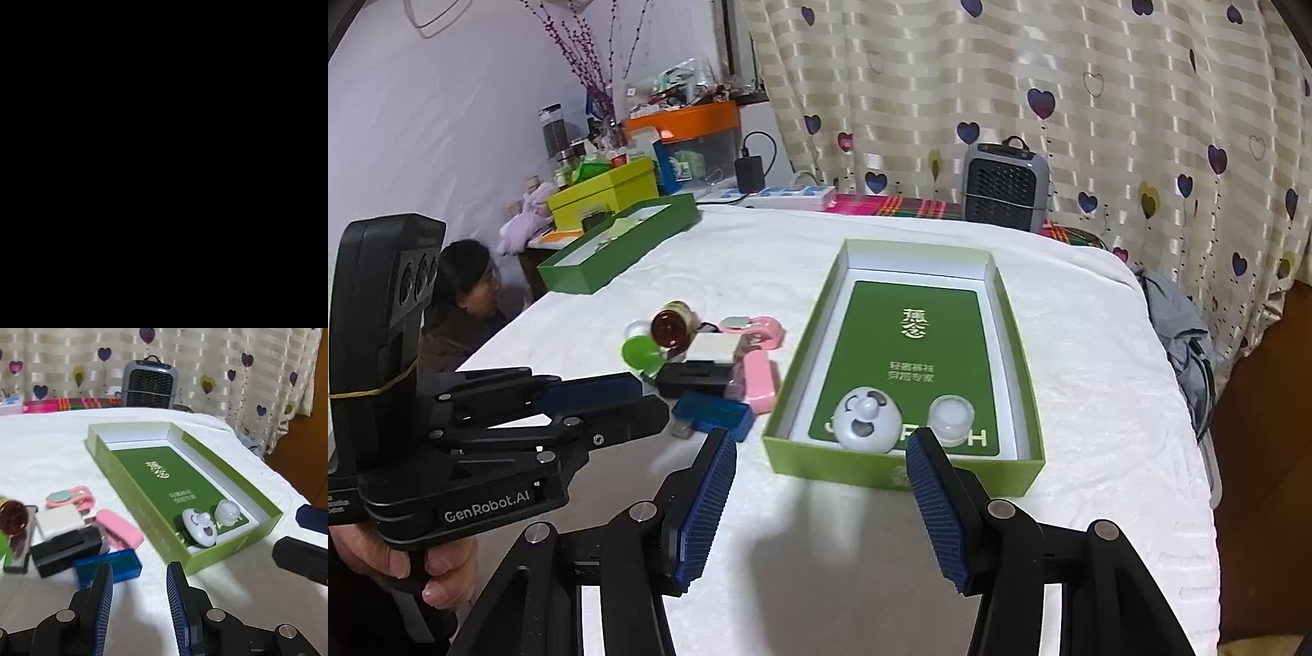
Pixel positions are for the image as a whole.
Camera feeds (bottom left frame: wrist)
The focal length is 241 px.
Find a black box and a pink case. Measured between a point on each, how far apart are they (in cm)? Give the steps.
Black box: pixel (68, 551), depth ≈ 18.1 cm
Pink case: pixel (121, 533), depth ≈ 20.3 cm
Difference across the image ≈ 4.2 cm
Depth difference = 20.3 - 18.1 = 2.2 cm
Straight-line distance = √(difference across the image² + depth difference²) = √(4.2² + 2.2²) = 4.7 cm
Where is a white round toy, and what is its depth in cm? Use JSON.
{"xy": [199, 525], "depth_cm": 21.8}
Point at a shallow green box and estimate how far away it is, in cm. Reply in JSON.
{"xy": [232, 551], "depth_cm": 21.5}
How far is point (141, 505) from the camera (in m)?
0.224
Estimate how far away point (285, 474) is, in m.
0.976
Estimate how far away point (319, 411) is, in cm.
73.7
